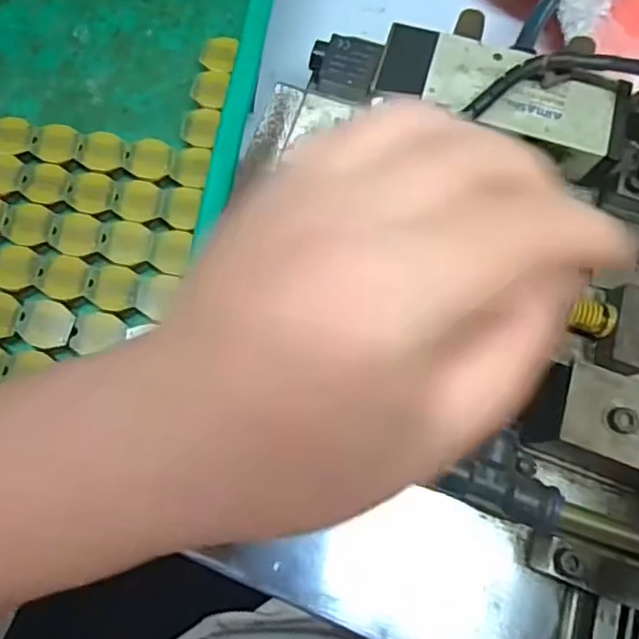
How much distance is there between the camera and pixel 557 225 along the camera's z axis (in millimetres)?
167

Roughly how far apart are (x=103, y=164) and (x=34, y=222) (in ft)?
0.180

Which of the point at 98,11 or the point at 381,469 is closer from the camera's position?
the point at 381,469

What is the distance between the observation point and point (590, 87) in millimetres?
337

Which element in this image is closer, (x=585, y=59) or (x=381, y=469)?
(x=381, y=469)

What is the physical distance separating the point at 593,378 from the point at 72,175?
0.970ft

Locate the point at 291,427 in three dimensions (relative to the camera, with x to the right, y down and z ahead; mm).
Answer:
(-7, 23, 154)

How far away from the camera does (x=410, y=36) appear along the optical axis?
1.119 feet

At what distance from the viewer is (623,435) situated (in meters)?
0.282

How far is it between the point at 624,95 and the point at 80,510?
0.323m

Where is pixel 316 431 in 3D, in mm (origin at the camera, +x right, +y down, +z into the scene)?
(-2, 24, 154)

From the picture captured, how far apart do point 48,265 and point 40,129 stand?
9.1 centimetres

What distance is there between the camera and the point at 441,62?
337 mm

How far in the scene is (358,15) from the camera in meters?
0.432

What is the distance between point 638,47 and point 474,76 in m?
0.159

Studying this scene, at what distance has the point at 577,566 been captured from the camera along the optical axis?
0.297m

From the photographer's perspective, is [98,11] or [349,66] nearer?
[349,66]

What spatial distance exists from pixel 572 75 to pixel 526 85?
0.024m

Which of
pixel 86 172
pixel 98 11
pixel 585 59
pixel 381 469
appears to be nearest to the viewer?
pixel 381 469

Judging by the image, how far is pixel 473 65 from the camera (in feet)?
1.110

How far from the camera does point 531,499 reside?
0.292 meters

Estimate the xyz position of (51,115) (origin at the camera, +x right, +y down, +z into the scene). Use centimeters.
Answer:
(-18.2, -13.8, 39.3)

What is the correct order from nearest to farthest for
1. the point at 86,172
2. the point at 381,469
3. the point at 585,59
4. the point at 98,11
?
the point at 381,469 → the point at 585,59 → the point at 86,172 → the point at 98,11
